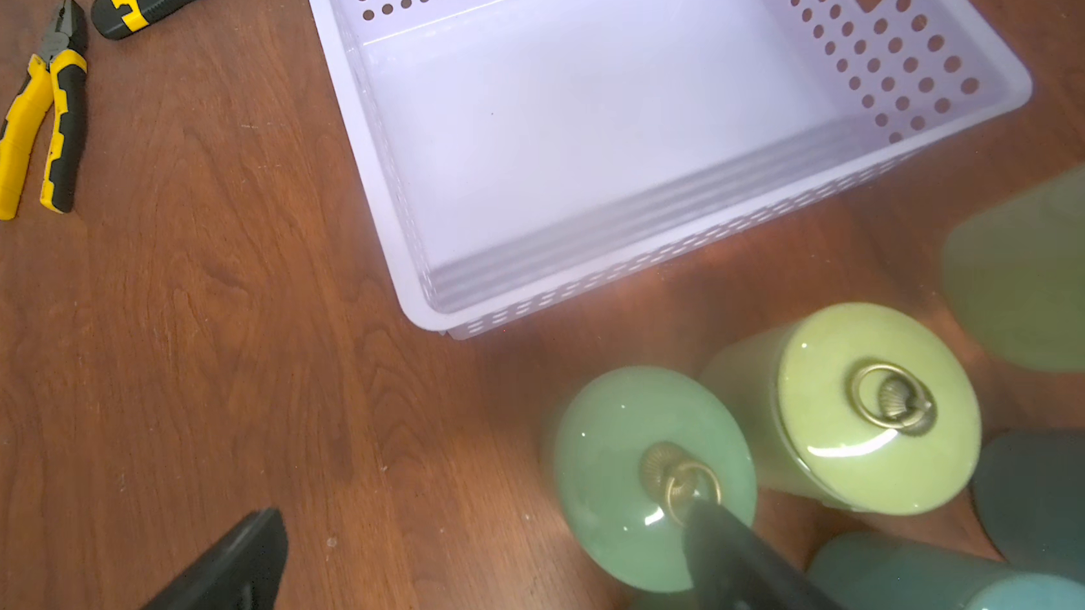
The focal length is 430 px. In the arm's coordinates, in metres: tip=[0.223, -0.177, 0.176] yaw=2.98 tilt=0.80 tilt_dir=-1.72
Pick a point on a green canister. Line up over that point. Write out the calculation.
Green canister: pixel (849, 397)
Going straight down, the gripper lands at: (494, 467)
Offset right in the image ≈ 0.140 m
Offset up in the image ≈ 0.029 m
Image right, in the arm's axes = (cos(yaw), sin(yaw)) = (cos(2.98), sin(2.98)) = (-0.987, 0.161)
Image up, in the arm's axes = (-sin(yaw), cos(yaw)) = (-0.161, -0.987)
Move = offset right × image right + offset up × image up = 0.140 × (-0.987, 0.161) + 0.029 × (-0.161, -0.987) = (-0.143, -0.006) m
Target = tip + move = (0.223, -0.177) + (-0.143, -0.006) = (0.080, -0.183) m
Distance to move = √((-0.143)² + (-0.006)²) = 0.143 m
Lined up before moving (within 0.02 m)? 0.143 ≥ 0.02, so no
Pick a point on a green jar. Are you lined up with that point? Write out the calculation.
Green jar: pixel (642, 424)
Going straight down, the gripper lands at: (494, 467)
Offset right in the image ≈ 0.058 m
Offset up in the image ≈ 0.021 m
Image right, in the arm's axes = (cos(yaw), sin(yaw)) = (cos(2.98), sin(2.98)) = (-0.987, 0.161)
Image up, in the arm's axes = (-sin(yaw), cos(yaw)) = (-0.161, -0.987)
Move = offset right × image right + offset up × image up = 0.058 × (-0.987, 0.161) + 0.021 × (-0.161, -0.987) = (-0.061, -0.011) m
Target = tip + move = (0.223, -0.177) + (-0.061, -0.011) = (0.162, -0.188) m
Distance to move = √((-0.061)² + (-0.011)²) = 0.062 m
Lined up (within 0.02 m)? 0.062 ≥ 0.02, so no
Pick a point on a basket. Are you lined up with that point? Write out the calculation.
Basket: pixel (616, 72)
Going straight down, the gripper lands at: (494, 467)
Offset right in the image ≈ 0.095 m
Offset up in the image ≈ 0.259 m
Image right, in the arm's axes = (cos(yaw), sin(yaw)) = (cos(2.98), sin(2.98)) = (-0.987, 0.161)
Image up, in the arm's axes = (-sin(yaw), cos(yaw)) = (-0.161, -0.987)
Move = offset right × image right + offset up × image up = 0.095 × (-0.987, 0.161) + 0.259 × (-0.161, -0.987) = (-0.135, -0.240) m
Target = tip + move = (0.223, -0.177) + (-0.135, -0.240) = (0.088, -0.417) m
Distance to move = √((-0.135)² + (-0.240)²) = 0.275 m
Lined up (within 0.02 m)? 0.275 ≥ 0.02, so no
